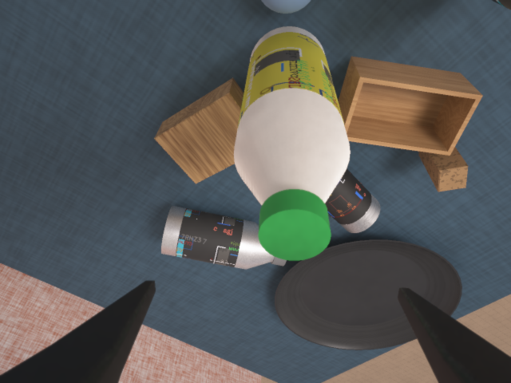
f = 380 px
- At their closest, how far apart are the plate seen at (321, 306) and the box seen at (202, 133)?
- 15 cm
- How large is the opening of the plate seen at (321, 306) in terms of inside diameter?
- 22 cm
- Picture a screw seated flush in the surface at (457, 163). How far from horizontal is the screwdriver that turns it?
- 1 degree
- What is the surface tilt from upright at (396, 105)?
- 90 degrees
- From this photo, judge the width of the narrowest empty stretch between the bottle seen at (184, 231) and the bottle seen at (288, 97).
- 13 cm
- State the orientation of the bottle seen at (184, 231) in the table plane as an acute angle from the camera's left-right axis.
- 13 degrees
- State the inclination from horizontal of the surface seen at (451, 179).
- 0 degrees
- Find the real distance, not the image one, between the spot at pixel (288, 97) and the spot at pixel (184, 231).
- 22 cm
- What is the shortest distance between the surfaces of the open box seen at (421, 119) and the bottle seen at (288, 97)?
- 2 cm
